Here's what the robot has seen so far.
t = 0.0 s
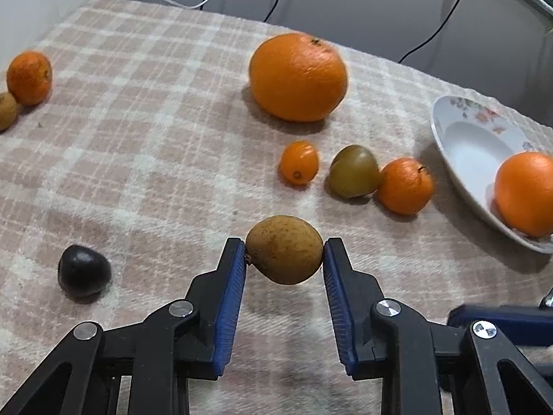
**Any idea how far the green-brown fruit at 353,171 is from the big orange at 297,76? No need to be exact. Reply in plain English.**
The distance from the green-brown fruit at 353,171 to the big orange at 297,76 is 7 centimetres.

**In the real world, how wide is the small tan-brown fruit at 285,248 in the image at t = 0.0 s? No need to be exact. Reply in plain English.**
To grasp the small tan-brown fruit at 285,248 in the image at t = 0.0 s, the gripper must open about 3 centimetres.

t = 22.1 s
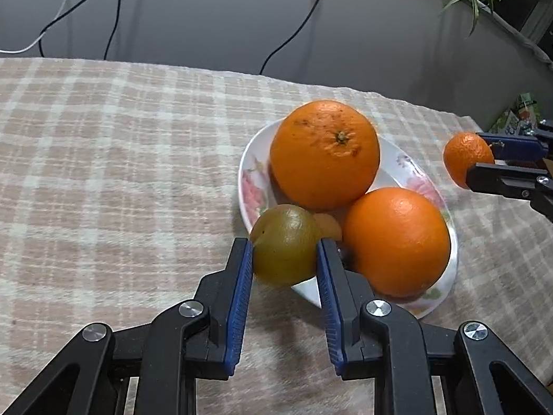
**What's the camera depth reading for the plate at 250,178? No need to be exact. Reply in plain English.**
The depth of the plate at 250,178 is 21 centimetres.

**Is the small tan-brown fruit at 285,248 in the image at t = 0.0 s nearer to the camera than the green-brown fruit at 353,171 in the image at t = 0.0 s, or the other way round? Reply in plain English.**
Of the green-brown fruit at 353,171 in the image at t = 0.0 s and the small tan-brown fruit at 285,248 in the image at t = 0.0 s, nearest the camera position is the small tan-brown fruit.

